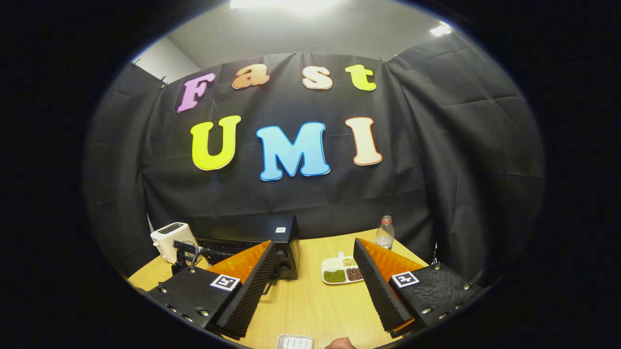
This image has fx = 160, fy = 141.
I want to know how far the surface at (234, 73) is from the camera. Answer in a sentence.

I'd estimate 673 millimeters.

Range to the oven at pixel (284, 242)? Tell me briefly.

Close to 374 millimeters.

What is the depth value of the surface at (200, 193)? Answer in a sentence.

It's about 673 millimeters away.

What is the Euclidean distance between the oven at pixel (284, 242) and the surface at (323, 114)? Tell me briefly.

approx 667 millimeters

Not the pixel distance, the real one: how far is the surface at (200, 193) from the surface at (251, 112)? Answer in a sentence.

I'd say 557 millimeters.

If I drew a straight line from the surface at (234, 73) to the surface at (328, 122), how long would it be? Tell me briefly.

Approximately 712 millimeters.

